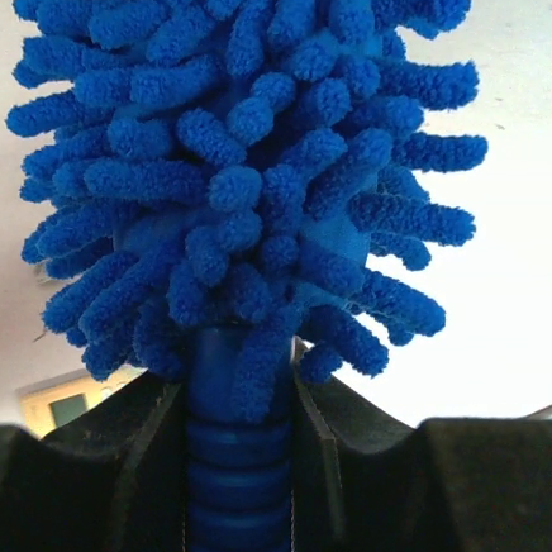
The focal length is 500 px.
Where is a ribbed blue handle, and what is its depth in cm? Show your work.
Pixel: (238, 462)
Endpoints: (189, 455), (289, 455)
Apparent size = 289 - 189 = 100 px
Actual size ≈ 2.1 cm
Depth = focal length * actual size / apparent size = 500 * 2.1 / 100 = 10.5 cm
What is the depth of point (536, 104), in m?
0.342
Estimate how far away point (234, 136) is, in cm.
9.4
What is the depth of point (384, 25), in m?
0.100
